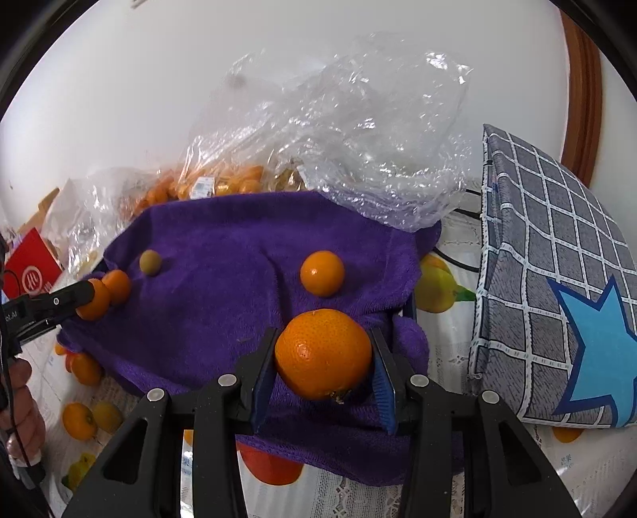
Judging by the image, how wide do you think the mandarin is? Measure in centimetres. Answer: 3.9 cm
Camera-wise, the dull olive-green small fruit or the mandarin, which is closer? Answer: the mandarin
